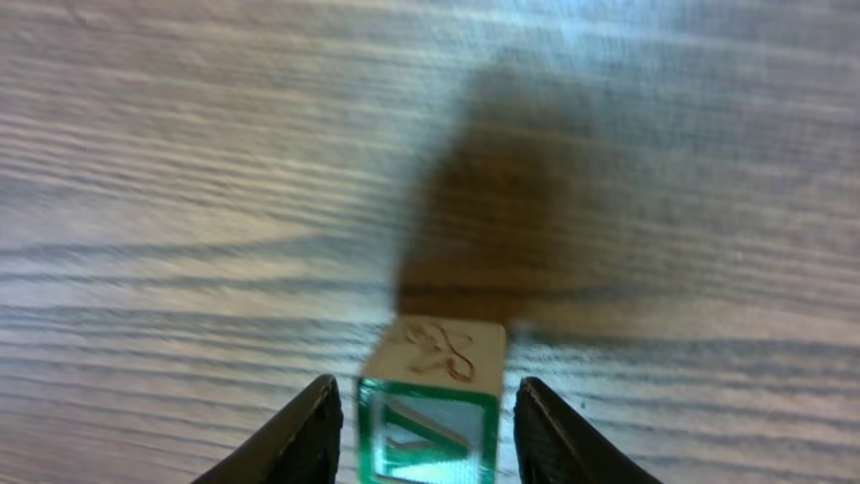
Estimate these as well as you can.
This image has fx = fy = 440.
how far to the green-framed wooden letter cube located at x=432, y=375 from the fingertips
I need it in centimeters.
0.8 cm

